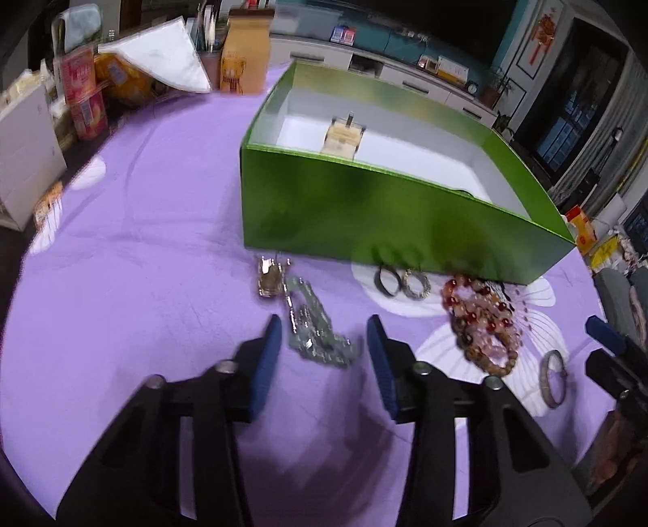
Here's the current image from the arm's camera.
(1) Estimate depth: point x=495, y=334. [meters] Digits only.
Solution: 0.156
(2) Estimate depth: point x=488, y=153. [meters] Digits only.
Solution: 0.266
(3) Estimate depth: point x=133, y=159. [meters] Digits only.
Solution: 0.173
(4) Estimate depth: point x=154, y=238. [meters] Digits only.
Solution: 0.137
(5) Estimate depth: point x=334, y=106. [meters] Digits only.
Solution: 0.254
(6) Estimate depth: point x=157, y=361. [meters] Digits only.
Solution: 0.100
